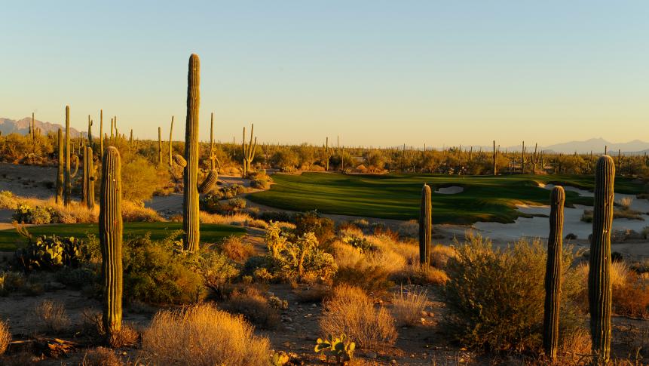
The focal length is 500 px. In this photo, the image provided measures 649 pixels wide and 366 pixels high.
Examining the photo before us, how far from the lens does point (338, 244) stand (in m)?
17.4

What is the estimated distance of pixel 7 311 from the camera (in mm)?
9688

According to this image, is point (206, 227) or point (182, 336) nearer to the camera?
point (182, 336)

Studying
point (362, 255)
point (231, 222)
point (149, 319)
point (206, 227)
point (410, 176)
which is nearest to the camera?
point (149, 319)

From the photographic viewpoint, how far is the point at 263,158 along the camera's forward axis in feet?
227

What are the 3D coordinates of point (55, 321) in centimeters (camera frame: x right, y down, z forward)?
(-440, 227, 824)

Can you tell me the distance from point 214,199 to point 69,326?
73.8 feet

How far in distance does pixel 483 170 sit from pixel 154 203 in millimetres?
49470

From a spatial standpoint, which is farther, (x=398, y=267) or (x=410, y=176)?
(x=410, y=176)

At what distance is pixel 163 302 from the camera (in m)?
10.5

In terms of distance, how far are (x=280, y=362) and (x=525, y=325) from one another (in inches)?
169

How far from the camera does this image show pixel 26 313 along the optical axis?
31.3ft

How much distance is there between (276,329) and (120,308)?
271 cm

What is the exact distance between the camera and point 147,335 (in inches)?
287

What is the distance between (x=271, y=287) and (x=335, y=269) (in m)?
1.82

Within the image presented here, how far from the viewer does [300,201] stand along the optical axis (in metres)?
32.4

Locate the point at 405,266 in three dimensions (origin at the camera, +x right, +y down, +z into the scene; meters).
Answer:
(2.51, 2.58, 15.55)

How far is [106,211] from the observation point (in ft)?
26.0

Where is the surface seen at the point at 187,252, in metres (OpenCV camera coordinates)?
(-3.17, 1.60, 11.66)

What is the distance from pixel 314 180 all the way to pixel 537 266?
139 ft

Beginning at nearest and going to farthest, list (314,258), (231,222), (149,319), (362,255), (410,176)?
1. (149,319)
2. (314,258)
3. (362,255)
4. (231,222)
5. (410,176)

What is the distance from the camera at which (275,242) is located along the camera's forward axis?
13961 mm

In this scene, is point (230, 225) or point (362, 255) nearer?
point (362, 255)
